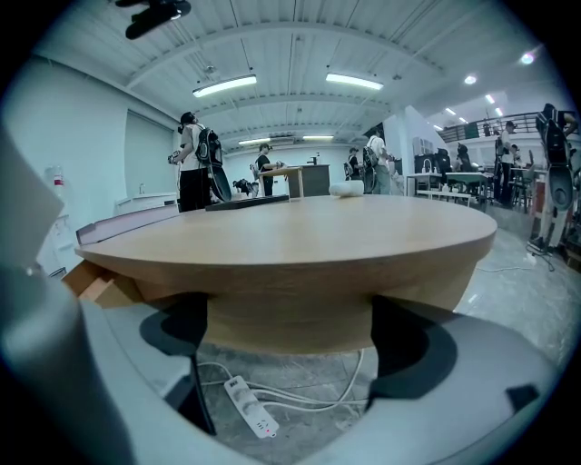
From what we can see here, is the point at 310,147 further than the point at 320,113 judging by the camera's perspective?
Yes

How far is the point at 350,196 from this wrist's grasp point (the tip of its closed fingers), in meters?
0.305

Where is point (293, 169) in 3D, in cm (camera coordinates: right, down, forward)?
(3.3, -47.7, 103.4)

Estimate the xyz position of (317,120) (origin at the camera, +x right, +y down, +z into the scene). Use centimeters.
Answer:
(91.0, -358.6, 375.7)

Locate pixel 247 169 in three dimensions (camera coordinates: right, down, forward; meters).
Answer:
(-1.518, -2.175, 4.607)

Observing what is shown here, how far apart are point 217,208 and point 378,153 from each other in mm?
2722

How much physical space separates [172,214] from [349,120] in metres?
5.469

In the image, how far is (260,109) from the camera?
2.897m

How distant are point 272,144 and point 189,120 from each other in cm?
397.2

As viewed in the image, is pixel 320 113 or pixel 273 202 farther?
pixel 320 113

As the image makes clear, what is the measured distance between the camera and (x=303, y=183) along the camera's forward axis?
1.423 m

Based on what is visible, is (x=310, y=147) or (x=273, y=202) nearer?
(x=273, y=202)

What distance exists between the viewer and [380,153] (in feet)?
6.369

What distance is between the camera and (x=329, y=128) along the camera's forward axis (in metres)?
4.090

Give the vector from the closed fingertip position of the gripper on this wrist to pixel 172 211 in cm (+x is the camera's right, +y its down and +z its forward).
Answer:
(-33.6, -10.7, 22.1)

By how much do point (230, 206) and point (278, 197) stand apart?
0.151m

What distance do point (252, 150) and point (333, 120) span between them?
9.844ft

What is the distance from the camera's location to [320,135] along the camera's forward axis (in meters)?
4.386

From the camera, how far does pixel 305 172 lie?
1.379 meters

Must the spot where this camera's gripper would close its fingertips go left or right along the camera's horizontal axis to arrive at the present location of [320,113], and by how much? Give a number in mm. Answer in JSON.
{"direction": "right", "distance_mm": 913}

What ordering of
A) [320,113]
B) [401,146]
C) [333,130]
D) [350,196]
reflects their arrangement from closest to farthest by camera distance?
[350,196]
[401,146]
[320,113]
[333,130]

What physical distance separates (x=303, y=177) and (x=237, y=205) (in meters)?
1.246

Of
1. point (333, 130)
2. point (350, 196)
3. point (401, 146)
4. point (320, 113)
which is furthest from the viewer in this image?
point (333, 130)

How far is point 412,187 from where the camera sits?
2496 millimetres

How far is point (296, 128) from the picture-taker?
13.305 ft

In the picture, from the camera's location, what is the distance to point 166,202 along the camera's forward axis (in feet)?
6.021
